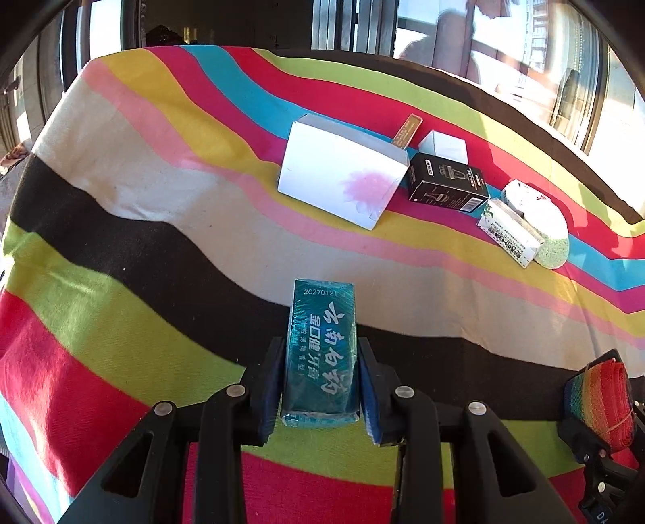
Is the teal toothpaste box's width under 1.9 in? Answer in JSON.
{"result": true}
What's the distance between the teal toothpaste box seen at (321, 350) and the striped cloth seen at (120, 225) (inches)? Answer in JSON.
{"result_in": 5.5}
